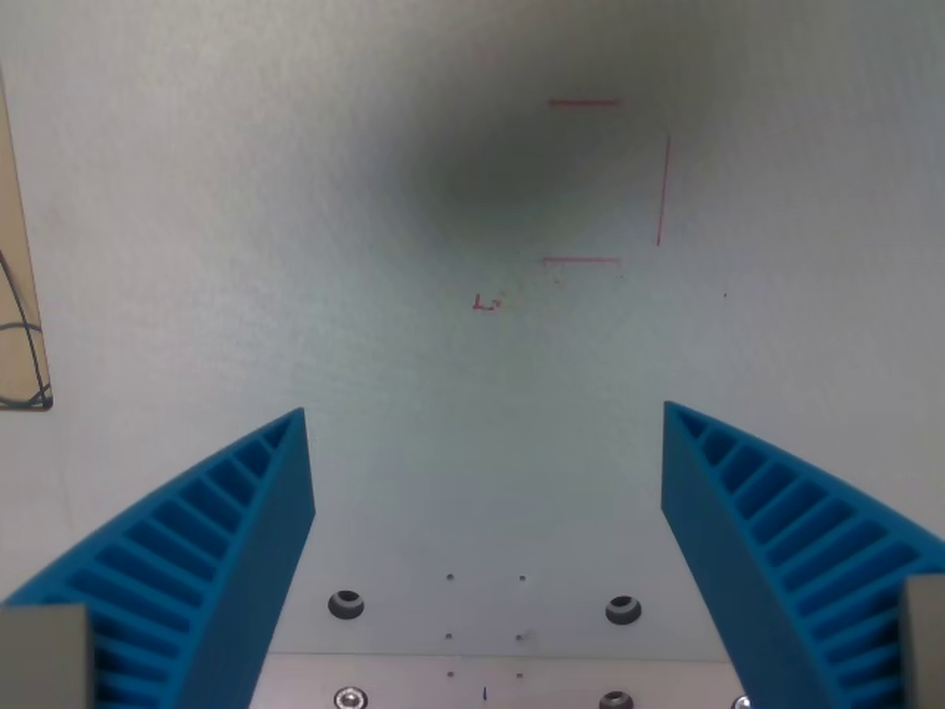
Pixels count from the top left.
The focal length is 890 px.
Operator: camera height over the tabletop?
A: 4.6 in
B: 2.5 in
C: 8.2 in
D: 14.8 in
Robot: D
